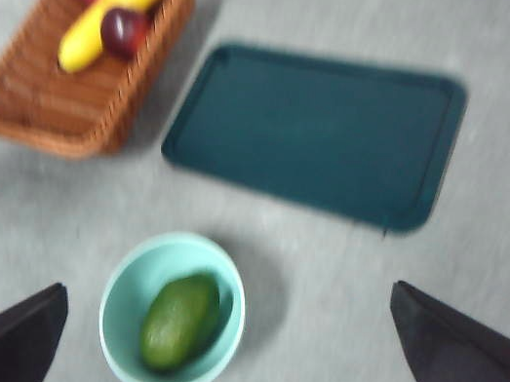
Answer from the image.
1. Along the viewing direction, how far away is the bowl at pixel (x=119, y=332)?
It's 35.9 cm away.
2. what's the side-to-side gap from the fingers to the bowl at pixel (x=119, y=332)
About 9.0 cm to the left.
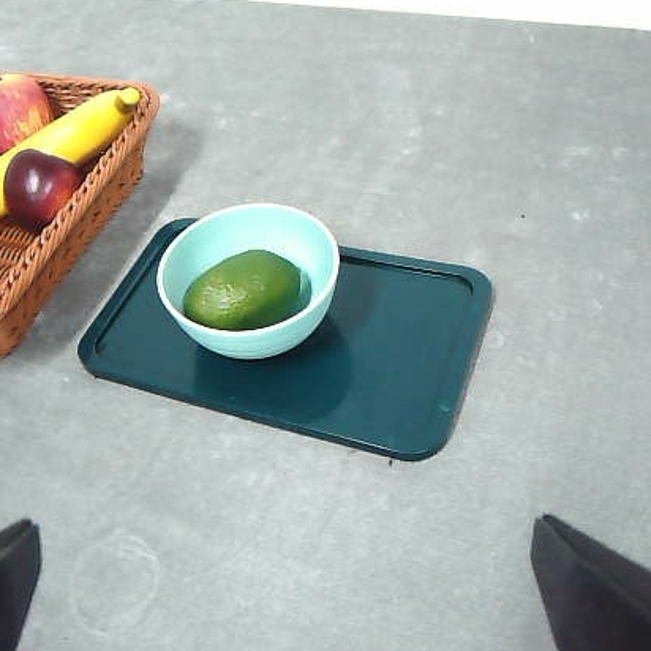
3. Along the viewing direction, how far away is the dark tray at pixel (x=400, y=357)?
It's 47.5 cm away.
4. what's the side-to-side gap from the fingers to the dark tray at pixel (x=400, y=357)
About 7.6 cm to the right.
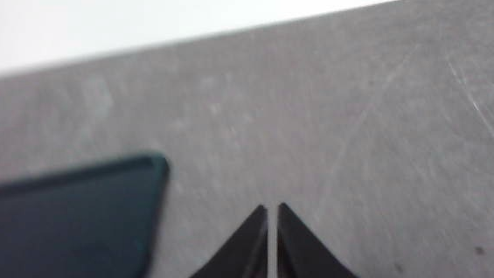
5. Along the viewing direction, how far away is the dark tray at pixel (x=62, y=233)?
It's 32.5 cm away.
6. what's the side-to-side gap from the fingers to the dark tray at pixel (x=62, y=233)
About 17.0 cm to the left.
